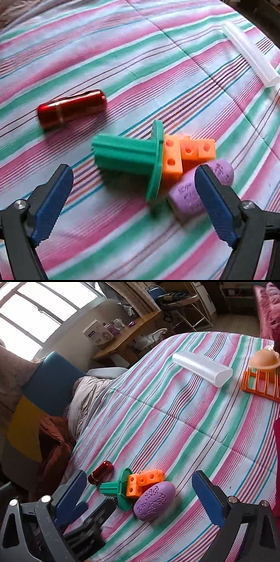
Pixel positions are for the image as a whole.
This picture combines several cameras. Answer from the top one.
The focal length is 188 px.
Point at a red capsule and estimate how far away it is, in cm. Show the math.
Location: (72, 109)
Endpoints: (68, 96), (75, 119)
Size in the image = sqrt((75 - 68)^2 + (119 - 96)^2) = 24 px
Real size ≈ 2.4 cm
Distance from the camera = focal length * real size / size in the image = 188 * 2.4 / 24 = 18.8 cm
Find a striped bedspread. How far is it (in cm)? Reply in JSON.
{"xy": [107, 30], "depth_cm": 26.4}
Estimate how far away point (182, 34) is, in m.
0.294
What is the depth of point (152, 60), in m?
0.247
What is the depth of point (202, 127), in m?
0.210
